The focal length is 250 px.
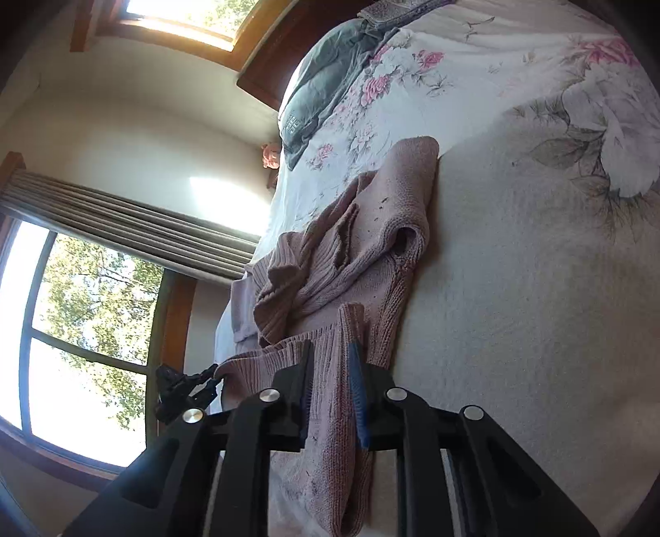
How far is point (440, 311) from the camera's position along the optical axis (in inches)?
5.37

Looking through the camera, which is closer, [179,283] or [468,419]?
[468,419]

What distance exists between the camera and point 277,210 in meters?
1.06

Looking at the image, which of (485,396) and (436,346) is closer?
(485,396)

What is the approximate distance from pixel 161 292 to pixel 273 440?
5.054 feet

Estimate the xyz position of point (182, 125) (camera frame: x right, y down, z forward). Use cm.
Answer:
(-119.1, -124.7, 150.0)

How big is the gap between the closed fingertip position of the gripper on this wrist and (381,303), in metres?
0.06

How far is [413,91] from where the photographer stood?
19.39 inches

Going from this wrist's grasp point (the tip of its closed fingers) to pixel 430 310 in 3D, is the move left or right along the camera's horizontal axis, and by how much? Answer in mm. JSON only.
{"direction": "right", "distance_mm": 59}

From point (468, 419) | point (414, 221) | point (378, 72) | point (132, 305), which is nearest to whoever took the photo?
point (468, 419)

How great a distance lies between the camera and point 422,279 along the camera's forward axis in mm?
157

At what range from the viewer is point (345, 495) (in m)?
0.11

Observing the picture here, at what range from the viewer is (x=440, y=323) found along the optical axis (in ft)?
0.44

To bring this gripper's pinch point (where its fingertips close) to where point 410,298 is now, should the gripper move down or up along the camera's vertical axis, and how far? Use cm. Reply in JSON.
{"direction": "up", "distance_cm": 2.5}

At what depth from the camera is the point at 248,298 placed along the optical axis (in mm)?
489

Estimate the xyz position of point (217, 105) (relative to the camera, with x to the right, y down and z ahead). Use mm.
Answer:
(-878, -1365, 1489)

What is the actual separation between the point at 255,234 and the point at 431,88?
136.6 cm

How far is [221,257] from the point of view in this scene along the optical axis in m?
1.35

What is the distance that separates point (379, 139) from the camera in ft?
1.91

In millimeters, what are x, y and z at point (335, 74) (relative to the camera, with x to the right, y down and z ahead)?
(25, -886, 821)

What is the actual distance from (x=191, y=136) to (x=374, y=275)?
209.3 centimetres

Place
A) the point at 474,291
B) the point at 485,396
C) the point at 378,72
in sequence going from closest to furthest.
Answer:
the point at 485,396
the point at 474,291
the point at 378,72

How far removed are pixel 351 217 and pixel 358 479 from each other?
0.23 m

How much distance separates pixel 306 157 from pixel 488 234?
96.0 centimetres

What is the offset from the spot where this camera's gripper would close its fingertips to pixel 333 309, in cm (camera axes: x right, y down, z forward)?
(0.3, -0.9, 11.4)

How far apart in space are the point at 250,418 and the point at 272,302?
9.29 inches

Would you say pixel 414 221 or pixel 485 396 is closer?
pixel 485 396
